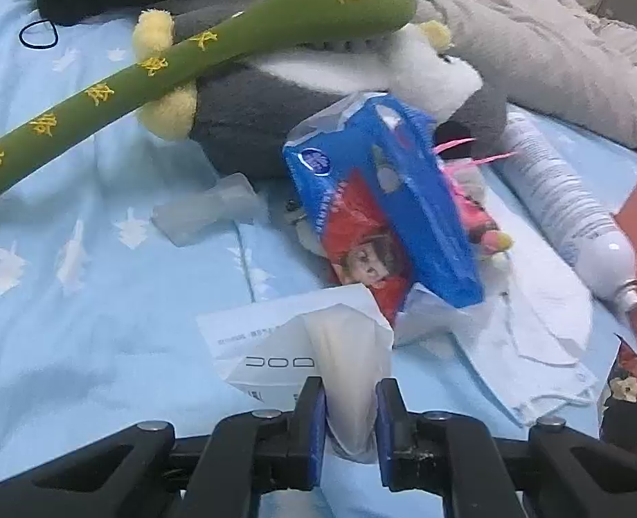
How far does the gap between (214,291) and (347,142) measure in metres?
0.117

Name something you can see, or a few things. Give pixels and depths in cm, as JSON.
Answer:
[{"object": "grey blanket", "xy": [561, 41], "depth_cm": 62.7}]

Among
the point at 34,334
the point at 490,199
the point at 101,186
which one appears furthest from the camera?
the point at 490,199

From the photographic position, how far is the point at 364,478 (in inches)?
8.72

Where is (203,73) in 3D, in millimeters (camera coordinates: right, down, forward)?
(-73, -116, 307)

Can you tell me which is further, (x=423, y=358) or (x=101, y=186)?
(x=101, y=186)

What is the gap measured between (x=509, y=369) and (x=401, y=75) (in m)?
0.229

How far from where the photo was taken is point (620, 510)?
59 mm

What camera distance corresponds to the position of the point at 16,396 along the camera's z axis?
199 mm

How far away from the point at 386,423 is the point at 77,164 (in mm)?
292

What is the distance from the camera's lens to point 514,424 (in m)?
0.266

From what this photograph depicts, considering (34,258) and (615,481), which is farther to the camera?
(34,258)

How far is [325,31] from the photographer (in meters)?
0.334

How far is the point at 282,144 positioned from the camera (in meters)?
0.327

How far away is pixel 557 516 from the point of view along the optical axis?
0.230 feet

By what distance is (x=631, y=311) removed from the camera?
0.383 meters

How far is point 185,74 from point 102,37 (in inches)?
10.01

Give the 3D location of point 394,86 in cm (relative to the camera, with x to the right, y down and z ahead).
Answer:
(5.6, -13.2, 37.9)
